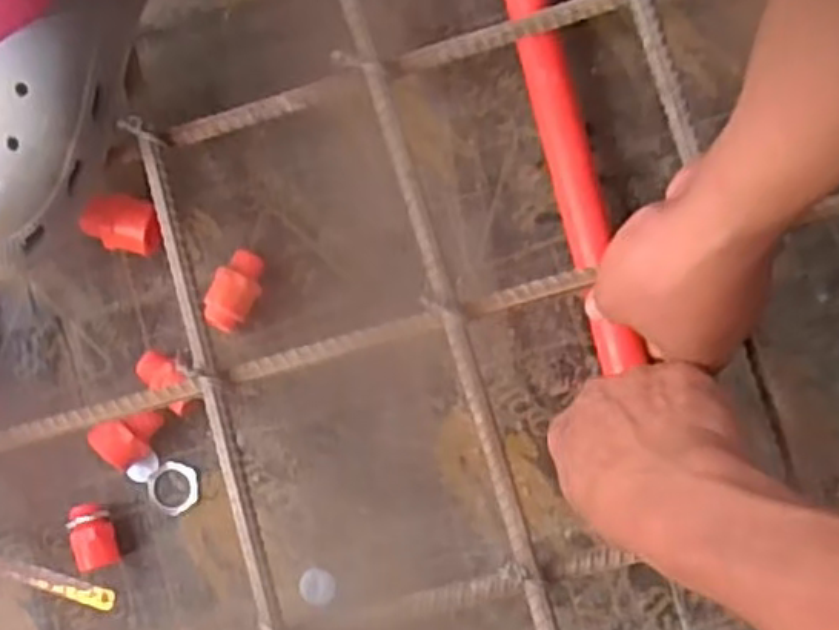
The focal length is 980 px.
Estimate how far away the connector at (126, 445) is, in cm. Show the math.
Edge pixels: (88, 432), (159, 431)
Actual size ≈ 4.4 cm
Size in pixels = √((159 - 88)² + (432 - 431)²) = 71 px
Distance from the camera = focal length × actual size / size in pixels = 980 × 4.4 / 71 = 60.7 cm
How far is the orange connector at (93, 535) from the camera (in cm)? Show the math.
Edge pixels: (83, 504), (102, 570)
Actual size ≈ 4.3 cm
Size in pixels = √((102 - 83)² + (570 - 504)²) = 69 px
Distance from the camera = focal length × actual size / size in pixels = 980 × 4.3 / 69 = 61.1 cm
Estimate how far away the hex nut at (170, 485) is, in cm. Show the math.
Edge pixels: (173, 460), (173, 517)
Actual size ≈ 3.6 cm
Size in pixels = 517 - 460 = 57 px
Distance from the camera = focal length × actual size / size in pixels = 980 × 3.6 / 57 = 61.9 cm
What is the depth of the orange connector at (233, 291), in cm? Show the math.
Edge pixels: (254, 252), (215, 330)
Actual size ≈ 5.5 cm
Size in pixels = √((254 - 215)² + (330 - 252)²) = 87 px
Distance from the camera = focal length × actual size / size in pixels = 980 × 5.5 / 87 = 62.0 cm
